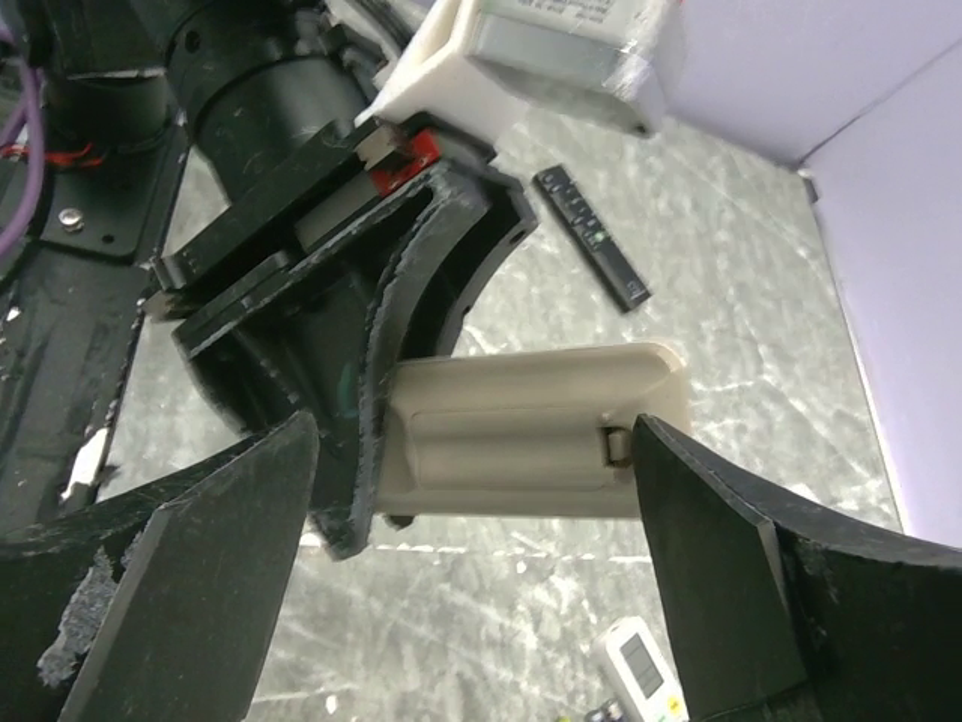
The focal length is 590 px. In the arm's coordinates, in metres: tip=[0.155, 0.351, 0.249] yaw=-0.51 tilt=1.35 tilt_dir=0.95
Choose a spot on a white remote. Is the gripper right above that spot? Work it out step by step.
White remote: at (636, 668)
Where the gripper would land: (422, 466)
Error right in the picture ≈ 0.221 m
Error up in the picture ≈ -0.064 m
Picture right, in the arm's axes = (cos(yaw), sin(yaw)) = (cos(-0.51), sin(-0.51)) = (0.873, -0.488)
Picture up, in the arm's axes = (-sin(yaw), cos(yaw)) = (0.488, 0.873)
Move = error right × picture right + error up × picture up = 0.221 × (0.873, -0.488) + (-0.064) × (0.488, 0.873) = (0.162, -0.164) m
Target = tip + move = (0.155, 0.351) + (0.162, -0.164) = (0.317, 0.187) m
Length of the move = √(0.162² + (-0.164)²) = 0.231 m
Lined up (within 0.02 m)? 0.231 ≥ 0.02, so no
